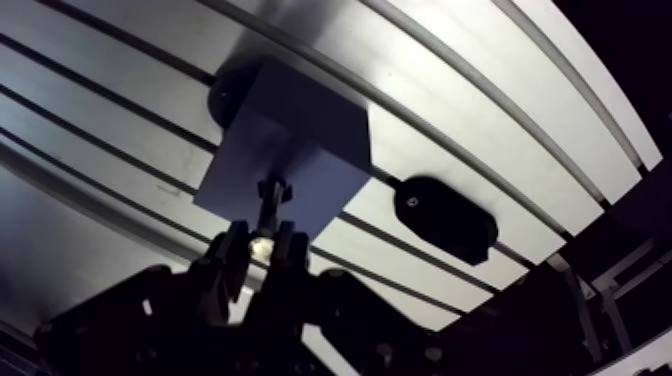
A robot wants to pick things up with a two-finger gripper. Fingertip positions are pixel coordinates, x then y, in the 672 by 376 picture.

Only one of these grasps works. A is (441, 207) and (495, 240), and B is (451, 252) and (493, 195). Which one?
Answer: B

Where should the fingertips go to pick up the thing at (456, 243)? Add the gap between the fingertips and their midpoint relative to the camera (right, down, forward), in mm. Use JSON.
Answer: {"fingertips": [[430, 249], [479, 183]], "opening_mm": 77, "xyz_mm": [97, 16, 295]}

